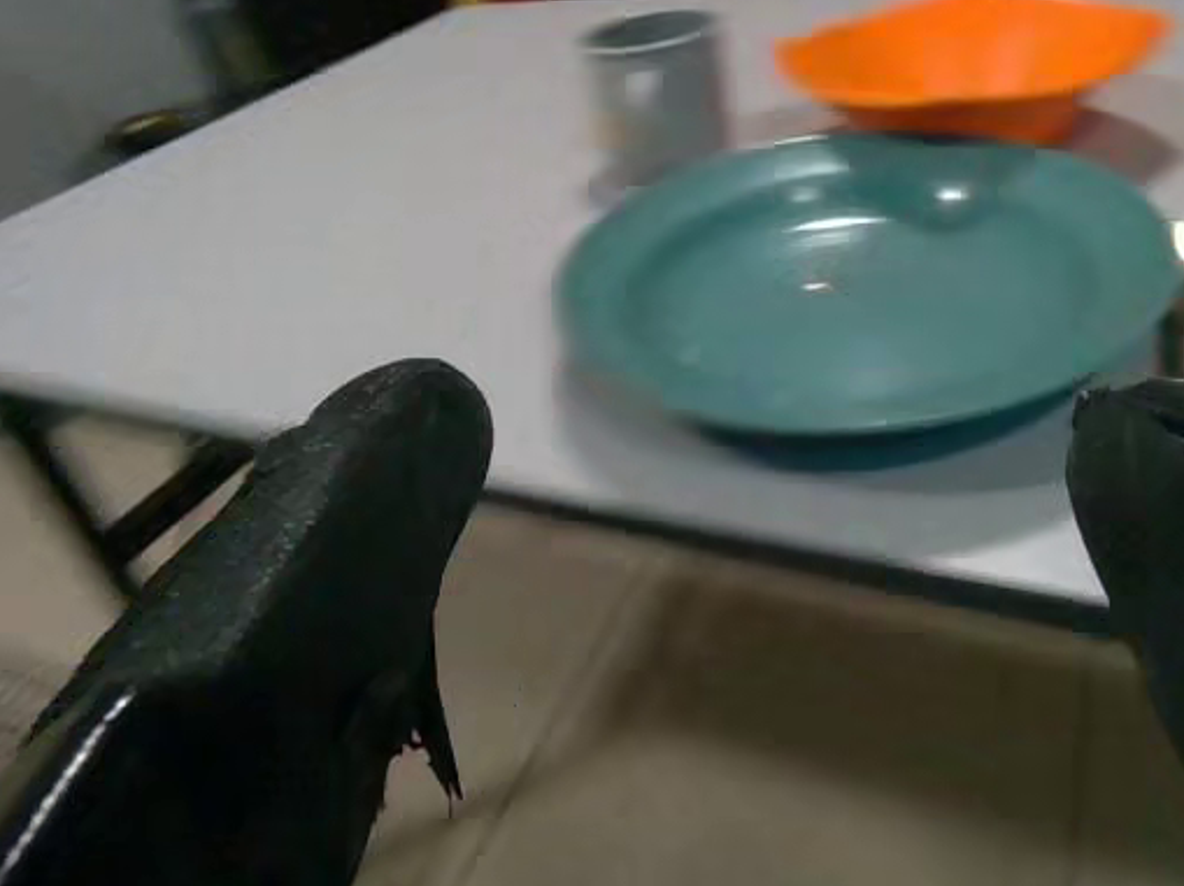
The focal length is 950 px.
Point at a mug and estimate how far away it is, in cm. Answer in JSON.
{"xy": [657, 61], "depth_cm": 48.3}
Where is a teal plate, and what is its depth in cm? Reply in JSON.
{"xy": [836, 282], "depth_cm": 40.2}
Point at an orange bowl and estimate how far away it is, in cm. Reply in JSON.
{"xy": [910, 66], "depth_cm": 54.8}
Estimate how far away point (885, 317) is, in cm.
37.6
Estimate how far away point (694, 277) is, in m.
0.412
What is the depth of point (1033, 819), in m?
0.854
